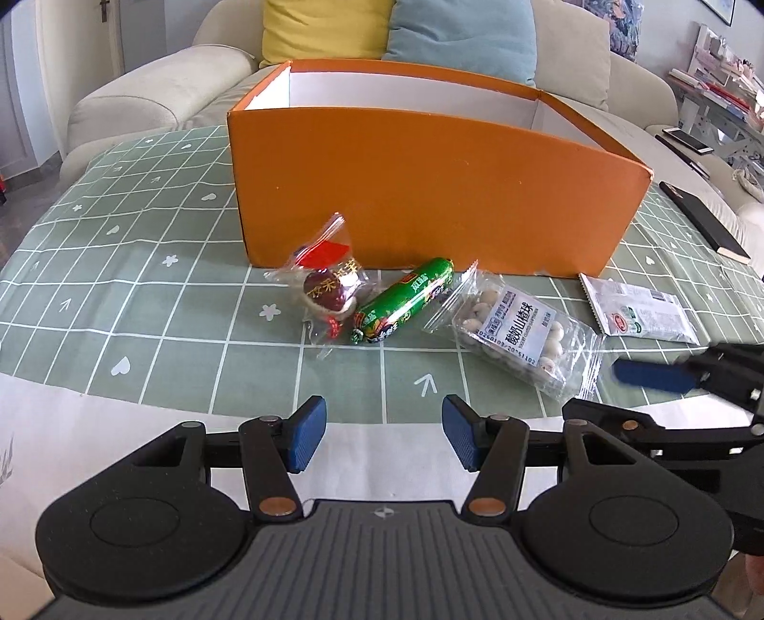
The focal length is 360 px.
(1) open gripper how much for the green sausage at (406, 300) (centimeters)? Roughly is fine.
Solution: approx. 2 cm
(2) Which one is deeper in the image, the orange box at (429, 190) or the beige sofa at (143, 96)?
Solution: the beige sofa
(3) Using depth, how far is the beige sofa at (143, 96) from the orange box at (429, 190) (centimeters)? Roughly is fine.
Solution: approx. 66 cm
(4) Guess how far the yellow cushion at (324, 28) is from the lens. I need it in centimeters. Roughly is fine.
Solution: approx. 76 cm
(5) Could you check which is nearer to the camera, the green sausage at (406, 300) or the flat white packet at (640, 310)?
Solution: the green sausage
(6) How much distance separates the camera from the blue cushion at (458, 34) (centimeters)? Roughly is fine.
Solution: approx. 73 cm
